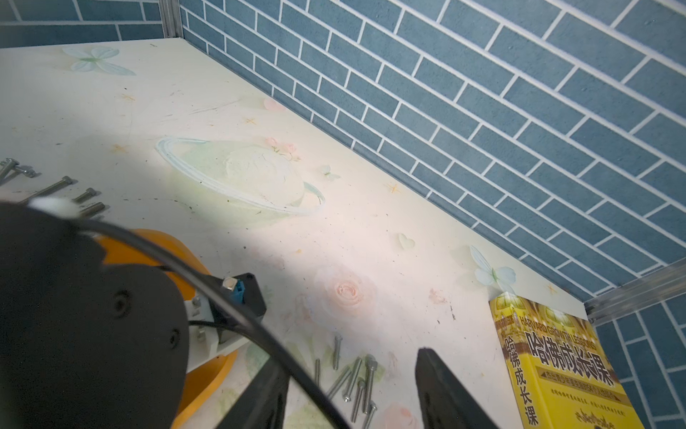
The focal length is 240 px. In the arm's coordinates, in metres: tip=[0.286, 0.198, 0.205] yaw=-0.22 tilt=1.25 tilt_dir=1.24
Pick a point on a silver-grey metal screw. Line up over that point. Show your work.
Silver-grey metal screw: at (358, 361)
Going straight down, the gripper lands at: (283, 425)
Gap right in the image ~ 0.079 m
Gap up in the image ~ 0.061 m
Image right, in the arm's axes = (cos(yaw), sin(yaw)) = (cos(-0.22), sin(-0.22)) = (0.976, -0.218)
Image up, in the arm's axes = (-sin(yaw), cos(yaw)) = (0.218, 0.976)
Move = gap right * image right + gap up * image up = 0.079 * (0.976, -0.218) + 0.061 * (0.218, 0.976) = (0.090, 0.042) m
Goal = tip + move = (0.286, 0.198) + (0.090, 0.042) = (0.376, 0.240) m
Distance to move = sqrt(0.090**2 + 0.042**2) = 0.099 m
Lined up to begin with (within 0.02 m)? 0.099 >= 0.02, so no
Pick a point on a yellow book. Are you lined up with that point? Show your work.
Yellow book: at (570, 394)
Going straight down, the gripper lands at: (283, 425)
Gap right in the image ~ 0.364 m
Gap up in the image ~ 0.043 m
Image right, in the arm's axes = (cos(yaw), sin(yaw)) = (cos(-0.22), sin(-0.22)) = (0.976, -0.218)
Image up, in the arm's axes = (-sin(yaw), cos(yaw)) = (0.218, 0.976)
Move = gap right * image right + gap up * image up = 0.364 * (0.976, -0.218) + 0.043 * (0.218, 0.976) = (0.365, -0.037) m
Goal = tip + move = (0.286, 0.198) + (0.365, -0.037) = (0.651, 0.161) m
Distance to move = sqrt(0.365**2 + (-0.037)**2) = 0.367 m
Lined up (within 0.02 m)? 0.367 >= 0.02, so no
